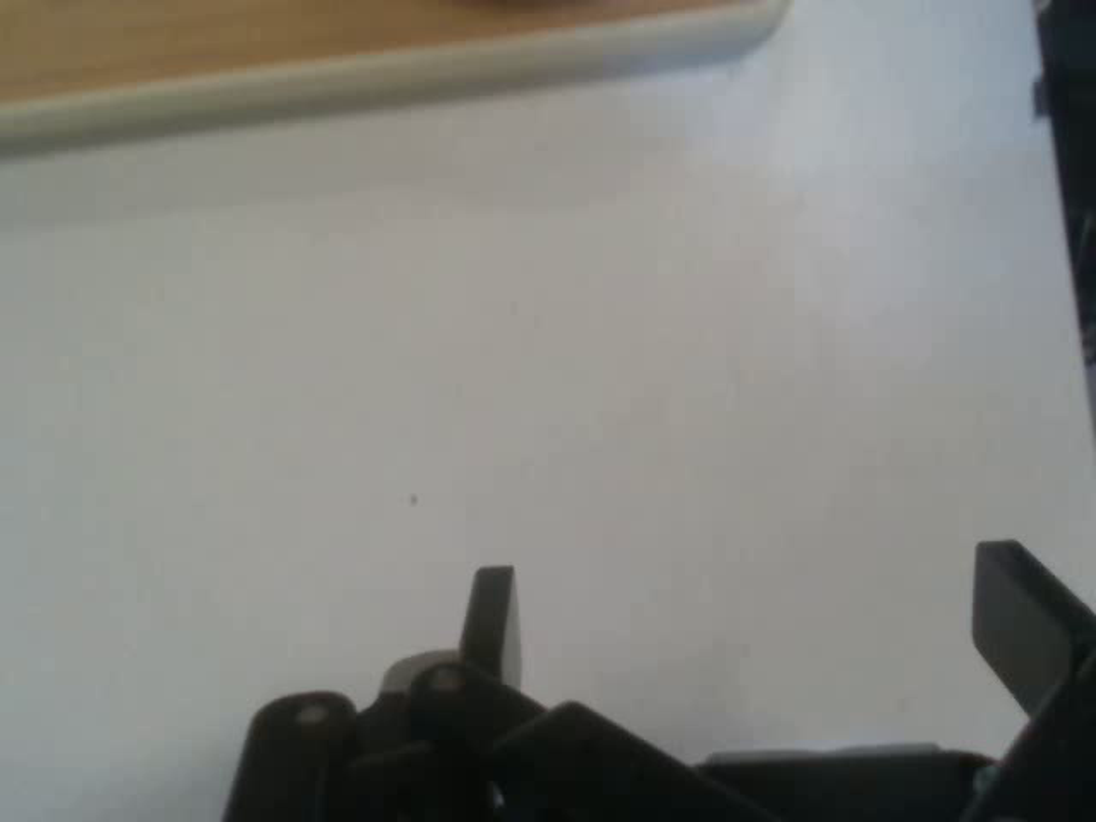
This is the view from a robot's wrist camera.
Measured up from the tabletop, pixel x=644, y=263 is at 0 millimetres.
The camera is 328 millimetres above the tabletop.
